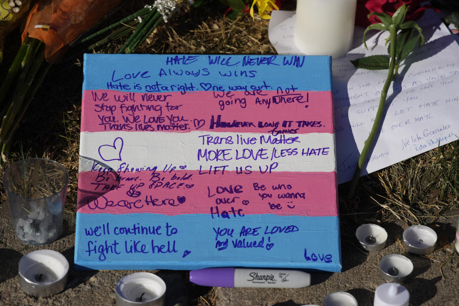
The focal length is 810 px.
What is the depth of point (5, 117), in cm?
102.6
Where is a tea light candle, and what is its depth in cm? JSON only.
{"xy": [43, 272], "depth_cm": 92.8}
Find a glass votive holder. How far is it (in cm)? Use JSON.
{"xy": [36, 198], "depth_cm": 95.0}
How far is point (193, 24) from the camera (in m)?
1.189
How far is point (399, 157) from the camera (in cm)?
101.5
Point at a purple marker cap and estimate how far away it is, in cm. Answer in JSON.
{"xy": [213, 277], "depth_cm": 91.5}
